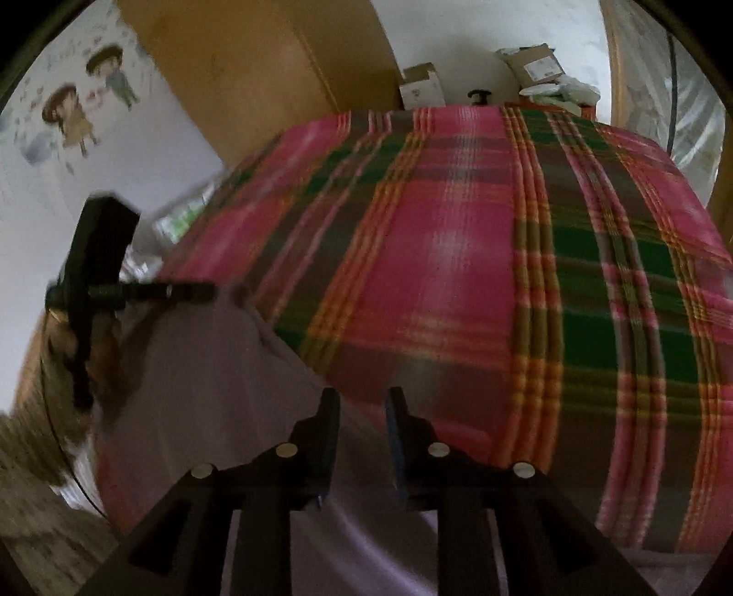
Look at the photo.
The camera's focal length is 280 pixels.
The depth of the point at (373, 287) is 19.5 cm.
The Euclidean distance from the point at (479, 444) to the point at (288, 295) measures 17.7 cm.
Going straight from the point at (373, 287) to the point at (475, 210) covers 10.4 cm.
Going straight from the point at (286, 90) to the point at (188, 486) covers 109.5 cm.
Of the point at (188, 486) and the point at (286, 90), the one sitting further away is the point at (286, 90).
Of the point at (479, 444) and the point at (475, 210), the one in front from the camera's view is the point at (479, 444).
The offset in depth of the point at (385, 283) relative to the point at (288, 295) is -3.1 cm.
